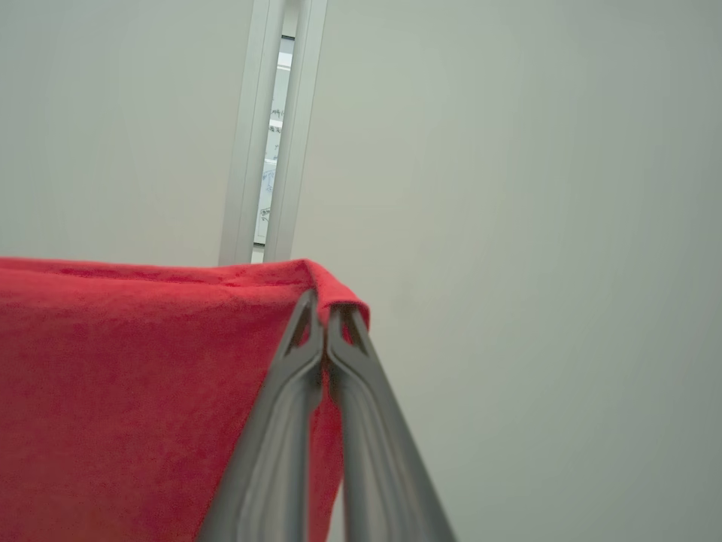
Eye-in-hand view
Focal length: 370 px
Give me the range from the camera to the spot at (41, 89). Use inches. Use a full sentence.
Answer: The spot at (41, 89) lies at roughly 15.8 in from the camera.
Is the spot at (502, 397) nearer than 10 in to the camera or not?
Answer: no
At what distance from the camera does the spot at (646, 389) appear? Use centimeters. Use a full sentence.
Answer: The spot at (646, 389) lies at roughly 52.1 cm from the camera.
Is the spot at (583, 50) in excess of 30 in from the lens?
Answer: no
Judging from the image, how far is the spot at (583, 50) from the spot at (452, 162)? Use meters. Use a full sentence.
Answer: The straight-line distance between the spot at (583, 50) and the spot at (452, 162) is 0.226 m.
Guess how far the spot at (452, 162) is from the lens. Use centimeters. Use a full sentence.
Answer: The distance from the camera to the spot at (452, 162) is 48.0 cm.
